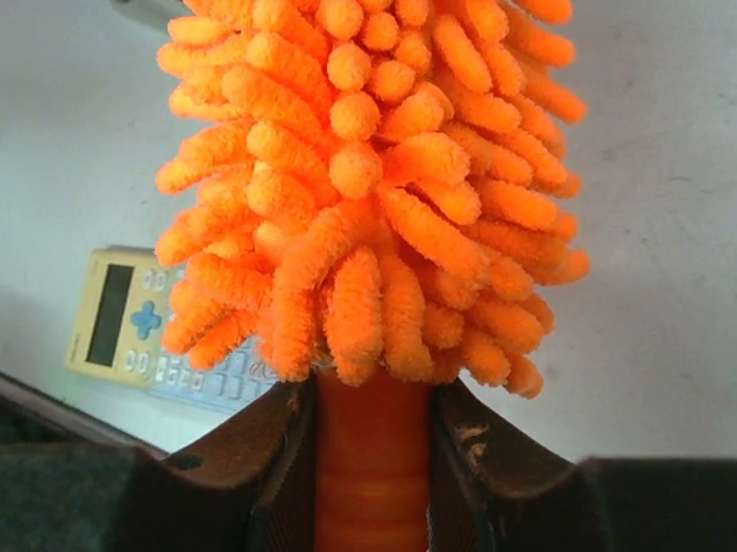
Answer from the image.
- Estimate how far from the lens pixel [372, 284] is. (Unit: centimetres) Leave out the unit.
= 9.9
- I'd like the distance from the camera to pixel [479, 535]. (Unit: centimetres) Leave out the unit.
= 6.0
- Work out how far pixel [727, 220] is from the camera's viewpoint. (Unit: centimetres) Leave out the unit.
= 22.9
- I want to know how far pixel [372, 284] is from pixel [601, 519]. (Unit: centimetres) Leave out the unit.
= 6.6
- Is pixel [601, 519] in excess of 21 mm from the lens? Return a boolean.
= True
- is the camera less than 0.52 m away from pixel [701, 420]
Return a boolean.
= True
